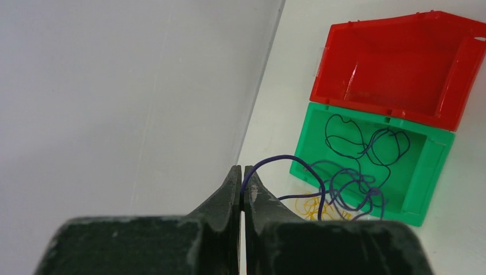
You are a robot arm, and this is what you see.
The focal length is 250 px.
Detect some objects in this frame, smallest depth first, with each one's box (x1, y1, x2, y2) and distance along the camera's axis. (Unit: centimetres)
- green plastic bin: [290, 103, 454, 226]; 29.6 cm
- red plastic bin: [310, 11, 486, 131]; 33.9 cm

